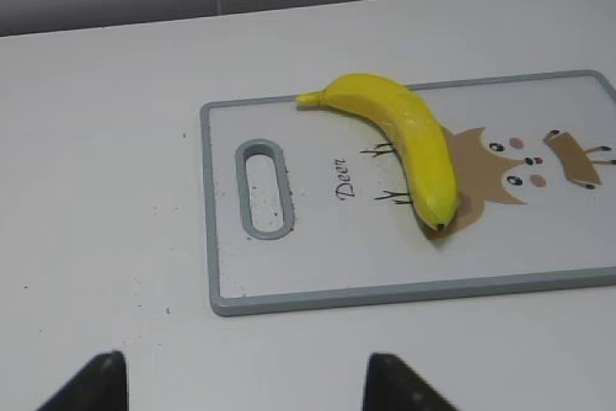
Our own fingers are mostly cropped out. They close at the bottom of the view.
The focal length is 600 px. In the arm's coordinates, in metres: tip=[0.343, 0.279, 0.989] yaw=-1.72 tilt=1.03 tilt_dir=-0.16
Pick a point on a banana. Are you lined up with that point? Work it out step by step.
Banana: pixel (375, 99)
Spot straight below the gripper: below the image
Offset right in the image ~ 0.113 m
Offset up in the image ~ 0.347 m
Image right, in the arm's axes = (cos(yaw), sin(yaw)) = (cos(-1.72), sin(-1.72)) = (-0.149, -0.989)
Image up, in the arm's axes = (-sin(yaw), cos(yaw)) = (0.989, -0.149)
Move = offset right * image right + offset up * image up = 0.113 * (-0.149, -0.989) + 0.347 * (0.989, -0.149) = (0.326, -0.163) m
Target = tip + move = (0.343, 0.279) + (0.326, -0.163) = (0.669, 0.116) m
Length of the move = sqrt(0.326**2 + (-0.163)**2) = 0.364 m
Lined up (within 0.02 m)? 0.364 >= 0.02, so no
